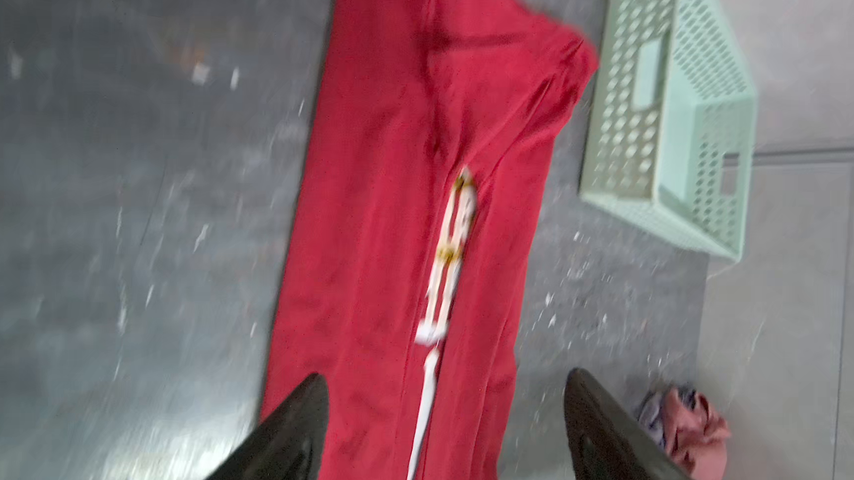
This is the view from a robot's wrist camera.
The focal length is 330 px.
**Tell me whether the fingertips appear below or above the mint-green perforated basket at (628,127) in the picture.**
below

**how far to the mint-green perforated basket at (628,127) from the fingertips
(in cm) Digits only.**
32.3

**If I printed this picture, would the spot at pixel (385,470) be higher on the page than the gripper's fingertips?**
no

